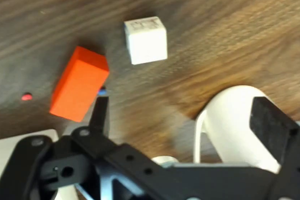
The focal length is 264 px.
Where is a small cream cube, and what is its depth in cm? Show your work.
Location: (147, 41)
Opposite edges: (142, 18), (151, 62)
Size in pixels = sqrt((151 - 142)^2 + (62 - 18)^2) = 45 px
True size: about 3.9 cm
Distance = focal length * true size / size in pixels = 264 * 3.9 / 45 = 22.9 cm
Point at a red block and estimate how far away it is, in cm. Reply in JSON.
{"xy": [79, 84], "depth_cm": 22.8}
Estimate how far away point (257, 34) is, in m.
0.275
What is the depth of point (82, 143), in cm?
10.9
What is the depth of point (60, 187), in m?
0.117
